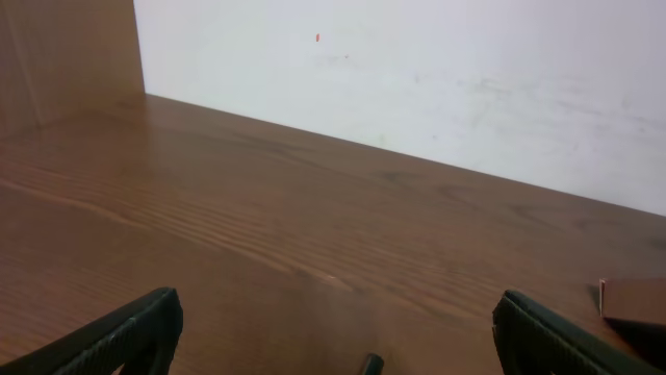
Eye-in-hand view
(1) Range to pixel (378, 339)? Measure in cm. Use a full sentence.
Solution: Measured from the camera, pixel (378, 339) is 28.4 cm away.
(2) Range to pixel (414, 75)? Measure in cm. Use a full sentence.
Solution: Measured from the camera, pixel (414, 75) is 55.2 cm away.
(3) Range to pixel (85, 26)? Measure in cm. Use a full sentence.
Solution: Measured from the camera, pixel (85, 26) is 55.9 cm away.
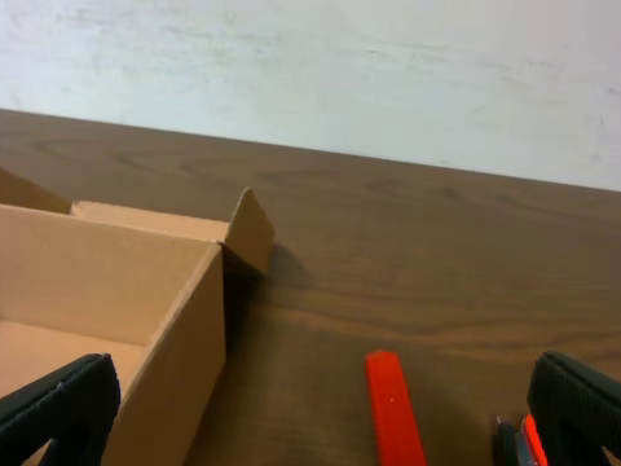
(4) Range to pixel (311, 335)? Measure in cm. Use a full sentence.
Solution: Measured from the camera, pixel (311, 335) is 31.4 cm away.
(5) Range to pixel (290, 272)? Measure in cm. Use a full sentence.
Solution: Measured from the camera, pixel (290, 272) is 37.4 cm away.
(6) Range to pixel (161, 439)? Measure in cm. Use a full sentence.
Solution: Measured from the camera, pixel (161, 439) is 19.1 cm away.
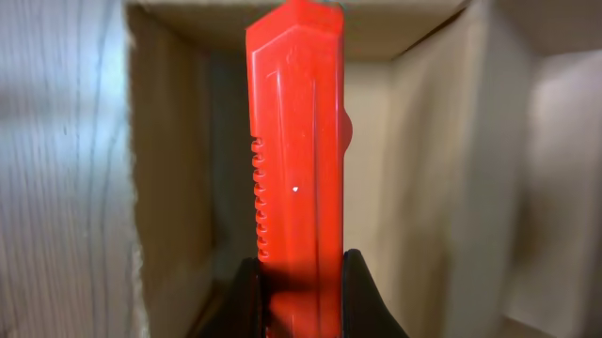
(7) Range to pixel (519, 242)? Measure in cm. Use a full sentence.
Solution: Measured from the camera, pixel (519, 242) is 23.7 cm away.
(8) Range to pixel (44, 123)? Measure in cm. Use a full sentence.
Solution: Measured from the camera, pixel (44, 123) is 23.3 cm away.
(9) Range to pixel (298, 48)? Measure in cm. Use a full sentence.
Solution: Measured from the camera, pixel (298, 48) is 7.1 cm away.
